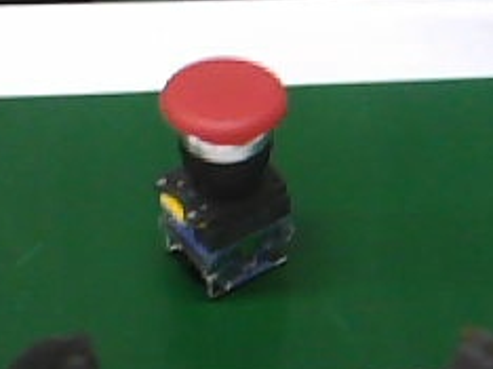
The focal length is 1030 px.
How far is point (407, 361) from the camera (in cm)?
32.8
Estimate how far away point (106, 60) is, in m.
0.550
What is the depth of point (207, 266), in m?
0.334
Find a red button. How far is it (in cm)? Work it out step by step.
Location: (224, 102)
Endpoints: (161, 102), (285, 102)
Size in the image = 285 - 161 = 124 px
True size ~ 3.8 cm
Depth = focal length * true size / size in the image = 1030 * 3.8 / 124 = 31.6 cm
